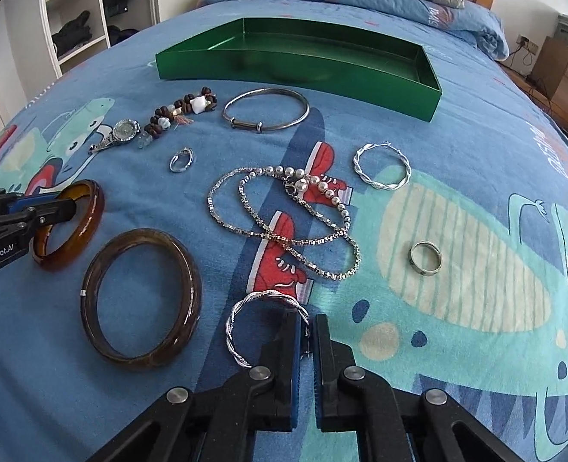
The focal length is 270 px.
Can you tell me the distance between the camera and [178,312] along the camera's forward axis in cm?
11.1

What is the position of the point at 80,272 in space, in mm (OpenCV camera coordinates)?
(-128, 22, 128)

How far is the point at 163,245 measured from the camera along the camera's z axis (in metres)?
0.13

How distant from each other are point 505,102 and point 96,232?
0.58 meters

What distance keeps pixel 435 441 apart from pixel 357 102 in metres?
0.24

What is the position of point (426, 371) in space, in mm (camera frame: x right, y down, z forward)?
(66, 65, 97)

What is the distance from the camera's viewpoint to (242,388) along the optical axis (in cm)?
6.6

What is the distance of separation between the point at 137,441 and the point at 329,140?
0.623 ft

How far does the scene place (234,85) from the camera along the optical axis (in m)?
0.23

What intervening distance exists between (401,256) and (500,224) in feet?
0.29

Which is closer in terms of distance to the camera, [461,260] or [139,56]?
[461,260]

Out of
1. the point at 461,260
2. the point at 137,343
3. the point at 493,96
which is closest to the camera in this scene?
the point at 137,343

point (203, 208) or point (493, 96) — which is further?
point (493, 96)

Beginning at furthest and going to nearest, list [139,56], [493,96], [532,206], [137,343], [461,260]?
1. [139,56]
2. [493,96]
3. [532,206]
4. [461,260]
5. [137,343]

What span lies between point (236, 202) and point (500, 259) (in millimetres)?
168

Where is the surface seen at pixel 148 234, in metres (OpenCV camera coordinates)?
(-0.074, 0.001, 0.131)

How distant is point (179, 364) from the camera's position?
0.10 m

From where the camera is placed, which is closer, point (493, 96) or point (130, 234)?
point (130, 234)

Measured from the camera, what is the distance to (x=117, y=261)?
130 millimetres

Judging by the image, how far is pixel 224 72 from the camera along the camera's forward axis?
0.759 ft

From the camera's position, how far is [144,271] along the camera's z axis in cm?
12.7

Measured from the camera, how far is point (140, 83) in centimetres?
26.4

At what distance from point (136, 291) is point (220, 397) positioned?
8.5 centimetres
